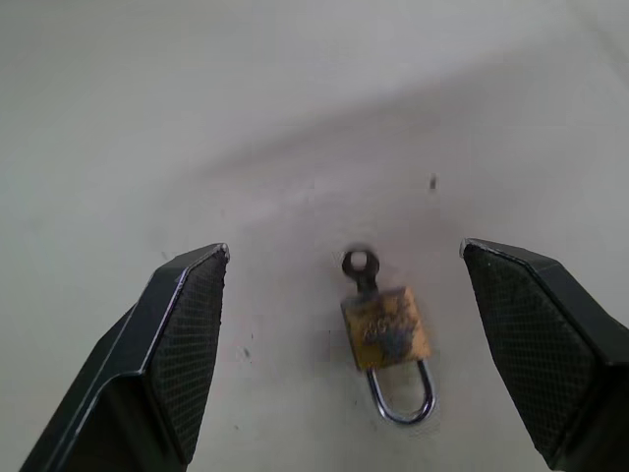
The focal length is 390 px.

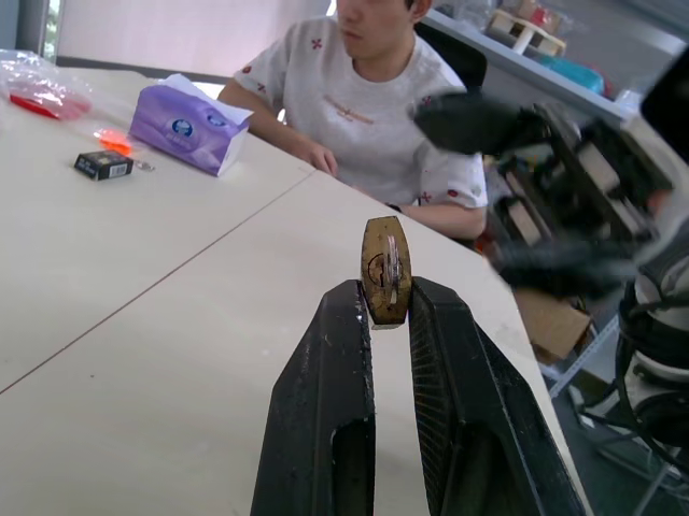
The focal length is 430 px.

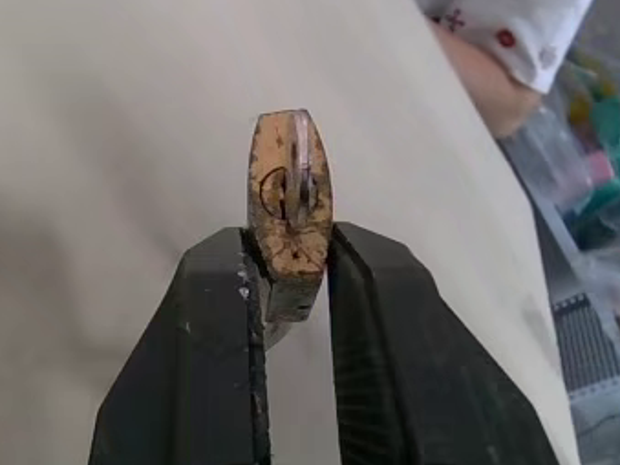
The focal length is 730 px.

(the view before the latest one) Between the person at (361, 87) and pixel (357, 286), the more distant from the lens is the person at (361, 87).
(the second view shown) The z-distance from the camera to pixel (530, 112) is 176 millimeters.
